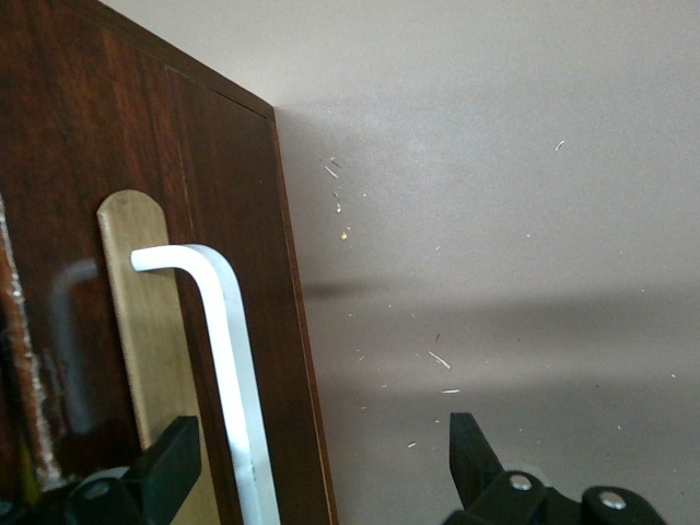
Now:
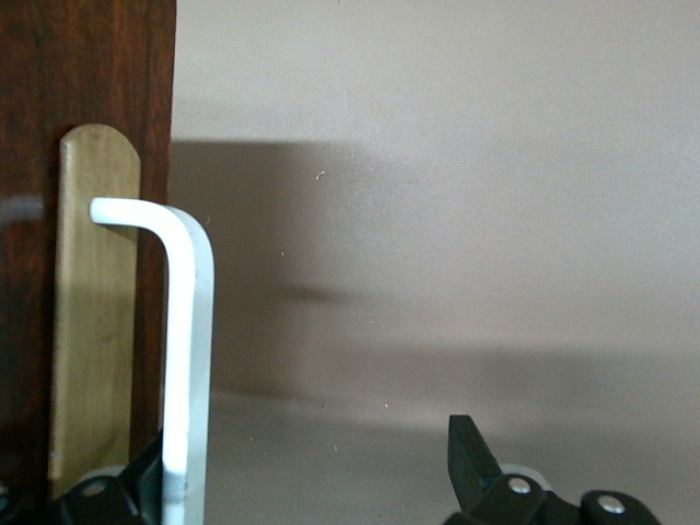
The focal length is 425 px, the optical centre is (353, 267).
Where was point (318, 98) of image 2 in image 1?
[547, 60]
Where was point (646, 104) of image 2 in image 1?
out of view
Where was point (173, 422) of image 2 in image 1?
moved
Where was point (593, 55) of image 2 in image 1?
out of view
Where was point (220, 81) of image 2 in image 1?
[429, 65]
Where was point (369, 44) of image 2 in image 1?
out of view
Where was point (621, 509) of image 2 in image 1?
on the gripper
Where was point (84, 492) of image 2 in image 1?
on the gripper
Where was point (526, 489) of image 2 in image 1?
on the gripper
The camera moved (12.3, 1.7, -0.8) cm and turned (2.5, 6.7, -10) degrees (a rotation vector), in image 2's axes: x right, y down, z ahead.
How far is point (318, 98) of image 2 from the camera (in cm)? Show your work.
Match in image 1: (547, 60)
Lens distortion: small
Corrected for the turn = (547, 60) rotated by (-2.5, -6.7, 10) degrees = (516, 122)
Parallax in x = 516 − 318 = 198 px
Pixels from centre = 516 − 353 = 163 px
Depth = (focal length × move right − pixels from centre × move ahead) / parallax = (425 × 12.3 − 163 × (-0.8)) / 198 = (5227.5 − (-130.4)) / 198 = 5357.9 / 198 = 27.1 cm
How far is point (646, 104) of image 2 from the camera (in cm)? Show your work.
Match in image 1: out of view, so can't triangulate
Estimated depth ≈ 24.0 cm
